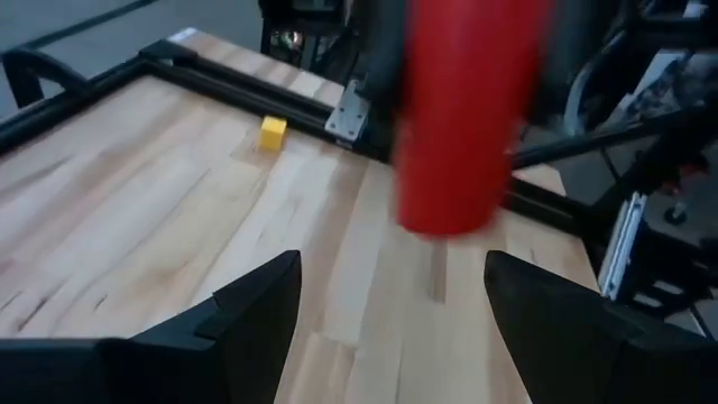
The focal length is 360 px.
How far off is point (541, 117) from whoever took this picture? about 0.08 meters
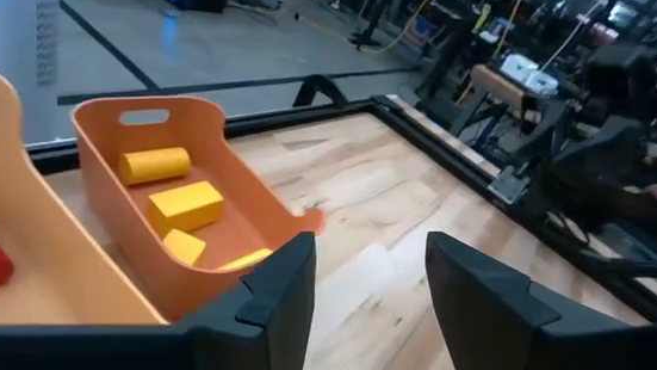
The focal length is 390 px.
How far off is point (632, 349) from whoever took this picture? about 0.04 meters
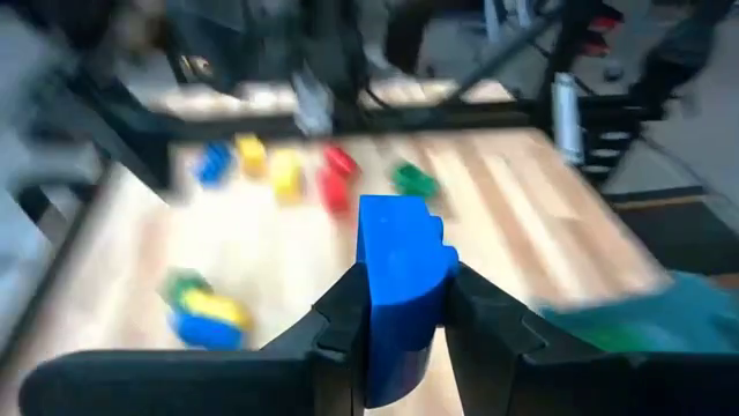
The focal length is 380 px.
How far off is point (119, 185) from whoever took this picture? about 0.55 meters
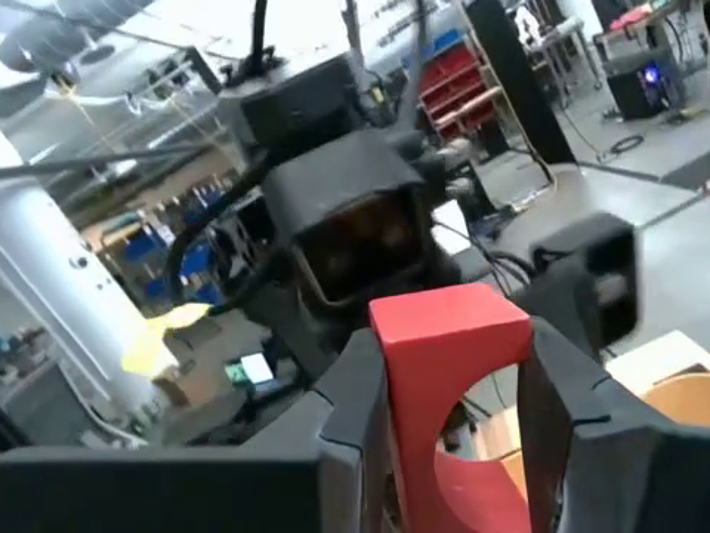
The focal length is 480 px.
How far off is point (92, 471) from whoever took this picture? about 0.04 meters
